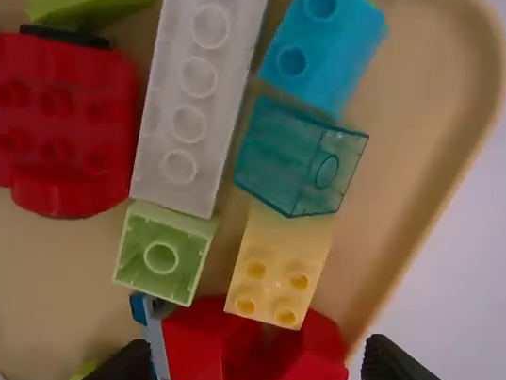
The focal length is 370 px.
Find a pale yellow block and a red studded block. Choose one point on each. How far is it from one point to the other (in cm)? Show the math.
Pale yellow block: at (281, 268), depth ≈ 14.1 cm
Red studded block: at (60, 117), depth ≈ 12.4 cm
Difference in the image plane ≈ 9.3 cm
Depth difference = 14.1 − 12.4 = 1.7 cm
Total distance = √(difference in the image plane² + depth difference²) = √(9.3² + 1.7²) = 9.5 cm
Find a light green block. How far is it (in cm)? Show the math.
Location: (163, 254)
Edges: (121, 237), (203, 264)
Apparent size = √((203 − 121)² + (264 − 237)²) = 86 px
True size ≈ 3.2 cm
Distance = focal length × true size ÷ apparent size = 370 × 3.2 ÷ 86 = 13.8 cm
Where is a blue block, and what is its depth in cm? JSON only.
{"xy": [319, 51], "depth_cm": 10.4}
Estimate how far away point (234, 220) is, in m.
0.154
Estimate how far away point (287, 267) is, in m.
0.140
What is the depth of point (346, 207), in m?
0.150
